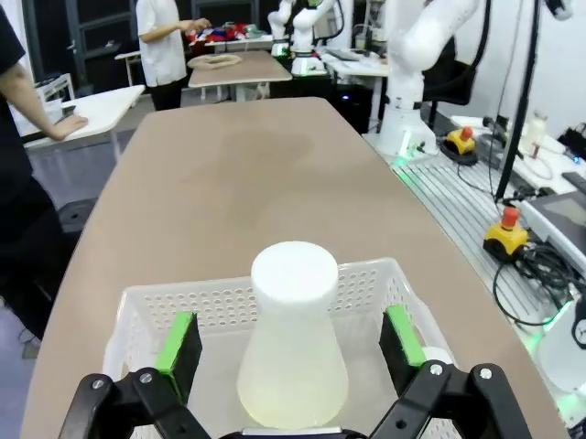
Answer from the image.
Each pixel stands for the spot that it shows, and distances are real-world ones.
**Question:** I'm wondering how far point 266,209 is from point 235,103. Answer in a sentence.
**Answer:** It comes to 606 millimetres.

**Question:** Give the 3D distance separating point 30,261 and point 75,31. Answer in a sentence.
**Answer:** I'd say 4592 millimetres.

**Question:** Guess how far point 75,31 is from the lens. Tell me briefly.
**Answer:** Roughly 3421 millimetres from the viewpoint.

